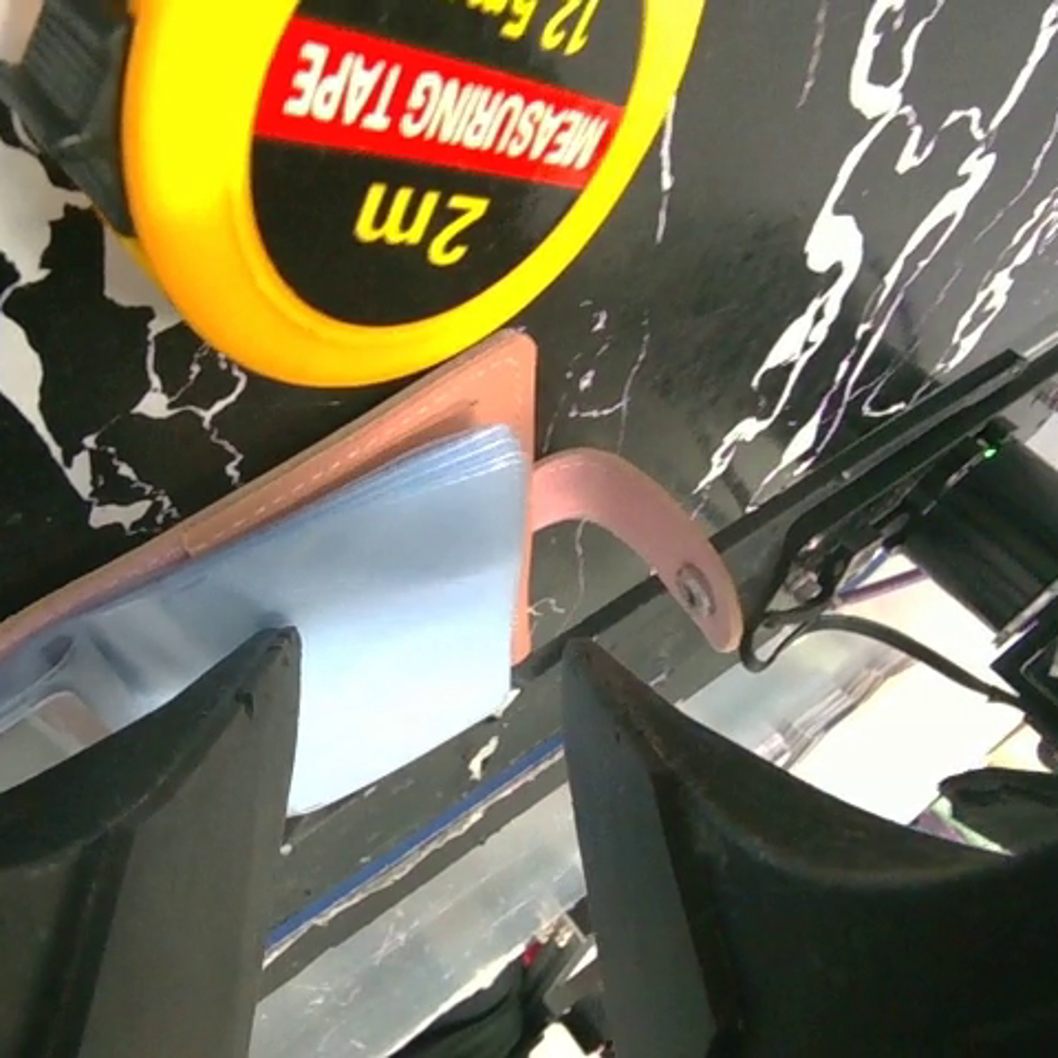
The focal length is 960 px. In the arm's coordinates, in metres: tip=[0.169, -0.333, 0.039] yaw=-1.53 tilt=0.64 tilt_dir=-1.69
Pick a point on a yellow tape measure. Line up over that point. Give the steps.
Yellow tape measure: pixel (382, 148)
Going straight down, the gripper lands at: (386, 605)
Offset right in the picture ≈ -0.002 m
Offset up in the picture ≈ 0.088 m
Picture right, in the arm's axes = (cos(yaw), sin(yaw)) = (cos(-1.53), sin(-1.53)) = (0.041, -0.999)
Picture up, in the arm's axes = (-sin(yaw), cos(yaw)) = (0.999, 0.041)
Move = offset right * picture right + offset up * picture up = -0.002 * (0.041, -0.999) + 0.088 * (0.999, 0.041) = (0.088, 0.006) m
New position = tip + move = (0.169, -0.333) + (0.088, 0.006) = (0.257, -0.327) m
Distance to move = sqrt(0.088^2 + 0.006^2) = 0.088 m
Lined up to begin with (within 0.02 m)? 0.088 >= 0.02, so no
